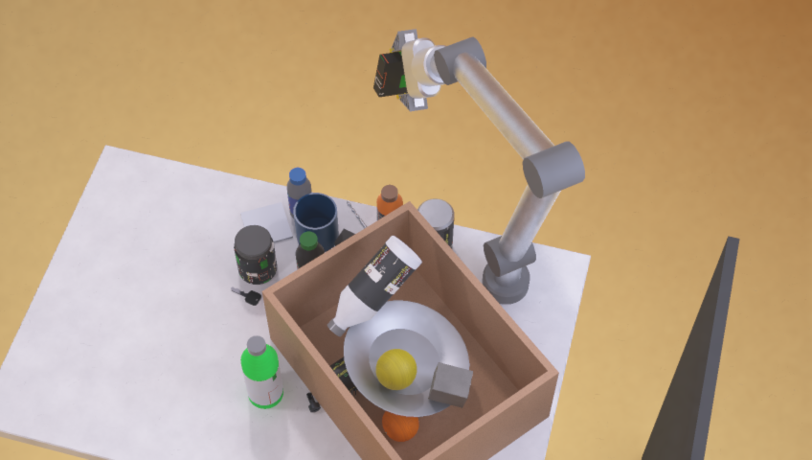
(1) If I'm looking through this camera, how far away is the point at column 462, row 219?
(1) 11.4 feet (2) 21.9 feet
Solution: 1
(2) Checking: how far is the mug near column 317, row 218 from my camera right now?
(1) 8.2 feet (2) 17.2 feet
Solution: 1
(3) i need the depth for the bottle near column 261, row 374
(1) 7.2 feet (2) 1.2 feet (3) 2.1 feet (4) 3.9 feet
Solution: 1
(4) Could you estimate how far the tile near column 269, row 220 is from the camera?
(1) 8.2 feet (2) 16.4 feet (3) 2.0 feet (4) 4.1 feet
Solution: 1
(5) Work out whether the point at column 489, row 359 or the point at column 156, row 130 is the more distant one.
(1) the point at column 156, row 130 (2) the point at column 489, row 359
Solution: 1
(6) Who's farther from the camera here, the point at column 27, row 131 or the point at column 85, row 361?
(1) the point at column 85, row 361 (2) the point at column 27, row 131
Solution: 2
